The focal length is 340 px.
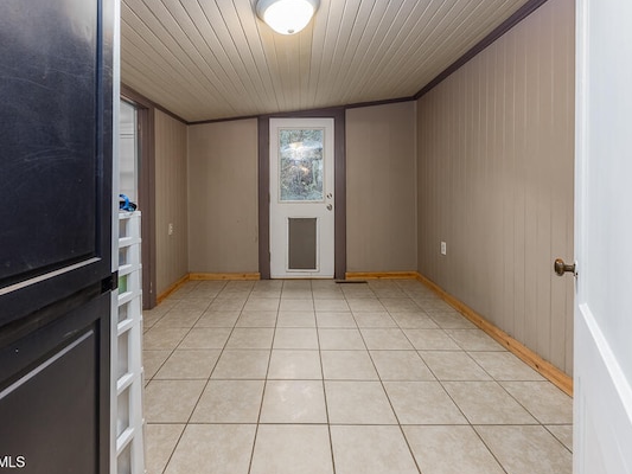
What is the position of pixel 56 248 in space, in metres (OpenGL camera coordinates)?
(-0.50, -0.02, -0.63)

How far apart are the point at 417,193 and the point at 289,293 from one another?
198cm

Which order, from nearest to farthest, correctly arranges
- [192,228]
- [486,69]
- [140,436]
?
1. [140,436]
2. [486,69]
3. [192,228]

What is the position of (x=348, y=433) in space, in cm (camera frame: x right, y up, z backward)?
(13, -85, -151)

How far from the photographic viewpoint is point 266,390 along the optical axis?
1.83 m

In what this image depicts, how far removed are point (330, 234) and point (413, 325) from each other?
1797 mm

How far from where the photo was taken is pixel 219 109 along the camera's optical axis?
3805mm

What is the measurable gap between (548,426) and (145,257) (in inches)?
122

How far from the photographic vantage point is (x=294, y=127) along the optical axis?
427cm

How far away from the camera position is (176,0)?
1744 millimetres

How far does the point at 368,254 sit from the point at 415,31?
259 cm

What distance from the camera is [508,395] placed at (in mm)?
1872

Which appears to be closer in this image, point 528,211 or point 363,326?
point 528,211

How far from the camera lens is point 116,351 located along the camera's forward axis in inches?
36.7

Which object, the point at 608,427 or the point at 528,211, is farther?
the point at 528,211

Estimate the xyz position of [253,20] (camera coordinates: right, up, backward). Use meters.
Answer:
(-0.39, 1.31, -2.02)

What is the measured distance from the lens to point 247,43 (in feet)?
7.59

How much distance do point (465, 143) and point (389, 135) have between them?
1.38 m

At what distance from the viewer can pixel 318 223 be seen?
436 cm

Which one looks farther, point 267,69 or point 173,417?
point 267,69

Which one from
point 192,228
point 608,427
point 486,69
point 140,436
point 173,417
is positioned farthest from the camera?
point 192,228

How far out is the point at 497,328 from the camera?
259cm

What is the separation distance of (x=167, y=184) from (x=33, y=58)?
3.31 m
